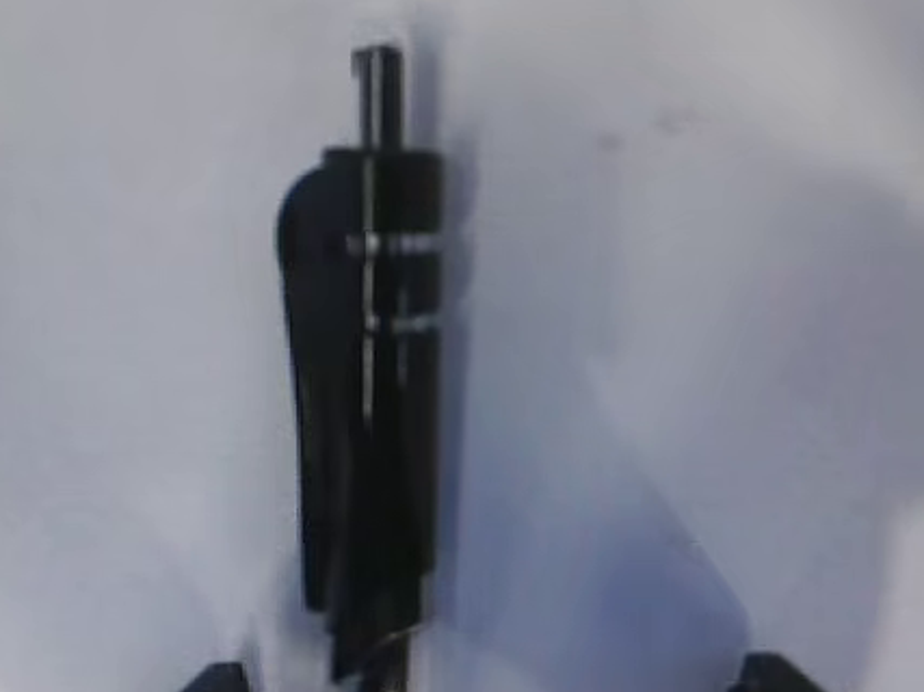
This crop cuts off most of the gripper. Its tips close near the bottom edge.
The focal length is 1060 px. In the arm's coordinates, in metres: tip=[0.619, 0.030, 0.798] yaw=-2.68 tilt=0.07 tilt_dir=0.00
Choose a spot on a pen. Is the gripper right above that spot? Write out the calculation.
Pen: pixel (377, 574)
Spot straight below the gripper: (483, 683)
Offset right in the picture: about -0.011 m
Offset up in the picture: about 0.019 m
Picture right, in the arm's axes = (cos(yaw), sin(yaw)) = (cos(-2.68), sin(-2.68)) = (-0.895, -0.445)
Picture up, in the arm's axes = (-sin(yaw), cos(yaw)) = (0.445, -0.895)
Move = offset right * picture right + offset up * picture up = -0.011 * (-0.895, -0.445) + 0.019 * (0.445, -0.895) = (0.018, -0.012) m
Target = tip + move = (0.619, 0.030) + (0.018, -0.012) = (0.637, 0.018) m
Distance to move = sqrt(0.018^2 + (-0.012)^2) = 0.022 m
Lined up (within 0.02 m)? 0.022 >= 0.02, so no
